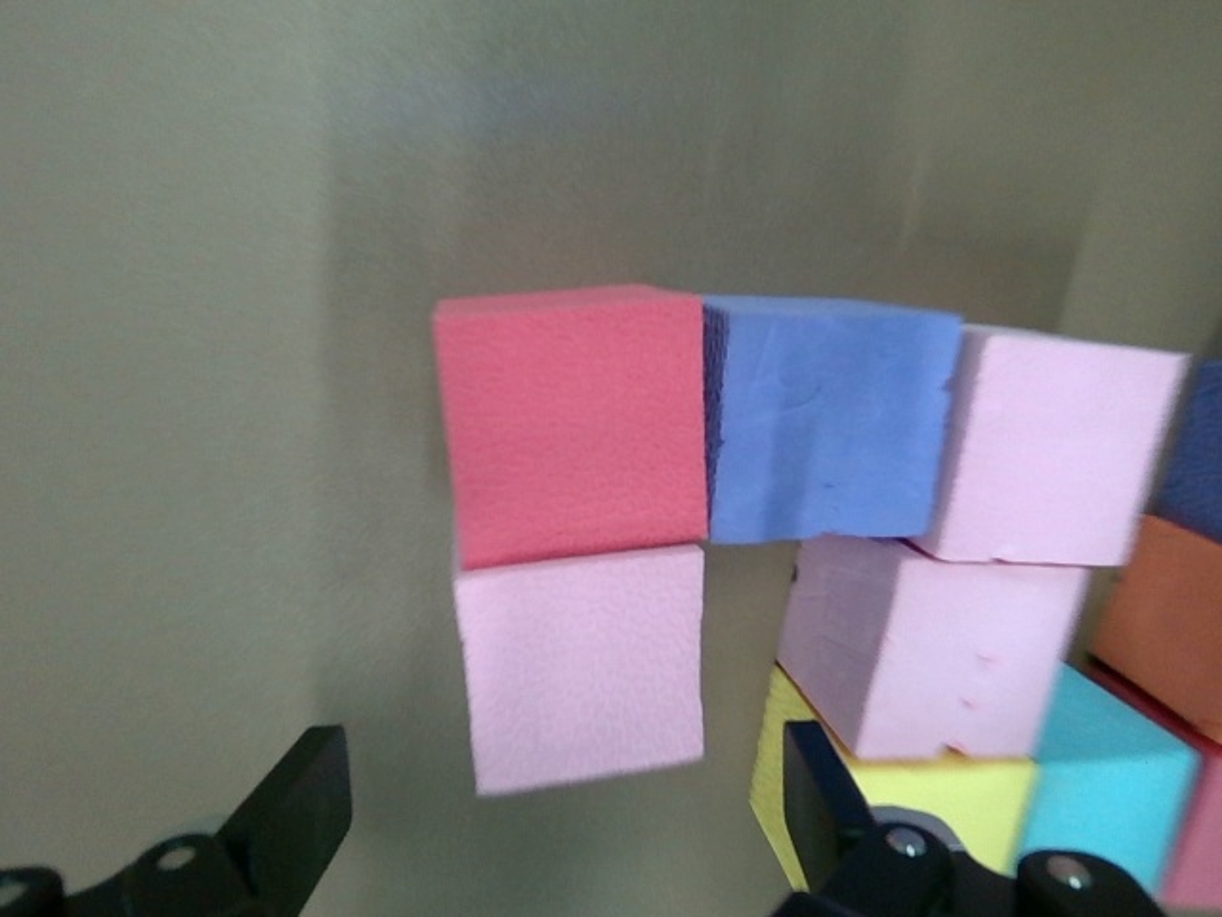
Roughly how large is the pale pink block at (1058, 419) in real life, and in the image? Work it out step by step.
True span ≈ 5.9 cm
Endpoints: (1025, 560), (1077, 341)
Apparent span = √((1077 - 1025)² + (560 - 341)²) = 225 px
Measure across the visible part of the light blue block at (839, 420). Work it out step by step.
True span ≈ 6.2 cm
Endpoints: (707, 420), (946, 420)
Apparent span = 946 - 707 = 239 px
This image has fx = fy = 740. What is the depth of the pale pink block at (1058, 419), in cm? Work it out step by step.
Distance from the camera = focal length × true span / apparent span = 740 × 5.9 / 225 = 19.4 cm
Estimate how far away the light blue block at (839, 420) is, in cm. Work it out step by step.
Distance from the camera = focal length × true span / apparent span = 740 × 6.2 / 239 = 19.2 cm
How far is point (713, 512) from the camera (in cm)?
18.2
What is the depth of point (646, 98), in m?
0.208
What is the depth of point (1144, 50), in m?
0.232
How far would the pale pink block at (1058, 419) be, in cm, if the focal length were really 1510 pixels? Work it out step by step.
Distance from the camera = focal length × true span / apparent span = 1510 × 5.9 / 225 = 39.6 cm
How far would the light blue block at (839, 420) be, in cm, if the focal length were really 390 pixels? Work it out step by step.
Distance from the camera = focal length × true span / apparent span = 390 × 6.2 / 239 = 10.1 cm
